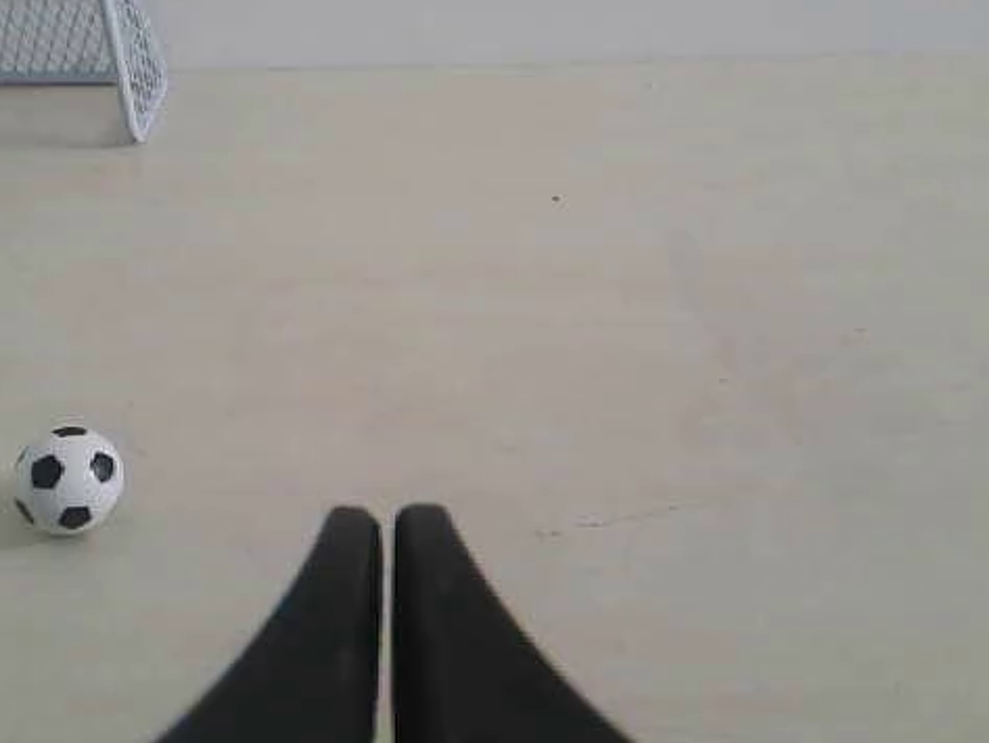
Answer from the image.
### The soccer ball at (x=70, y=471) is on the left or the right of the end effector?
left

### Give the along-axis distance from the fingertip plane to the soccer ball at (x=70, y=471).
19.6 cm

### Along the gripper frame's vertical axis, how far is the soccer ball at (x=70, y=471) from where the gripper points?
down 9.8 cm

